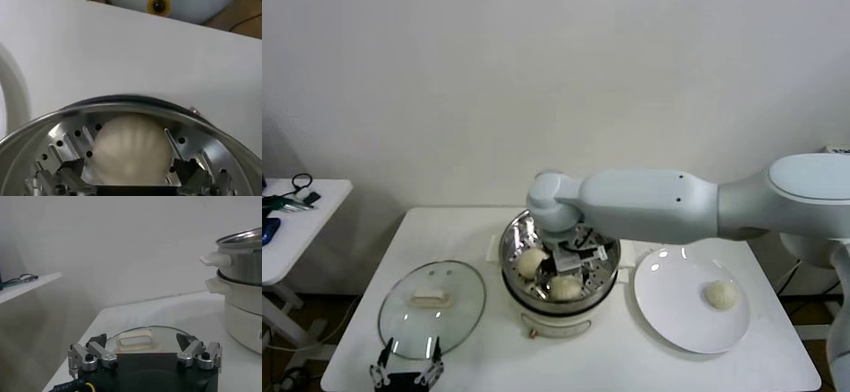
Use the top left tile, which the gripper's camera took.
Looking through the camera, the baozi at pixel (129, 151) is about 0.196 m away.
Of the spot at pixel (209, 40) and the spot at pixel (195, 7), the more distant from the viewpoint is the spot at pixel (195, 7).
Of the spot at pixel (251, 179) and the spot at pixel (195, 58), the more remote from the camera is the spot at pixel (195, 58).
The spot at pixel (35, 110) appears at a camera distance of 0.390 m.
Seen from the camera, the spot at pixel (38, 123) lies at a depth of 0.202 m.
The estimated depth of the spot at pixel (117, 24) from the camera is 0.380 m.
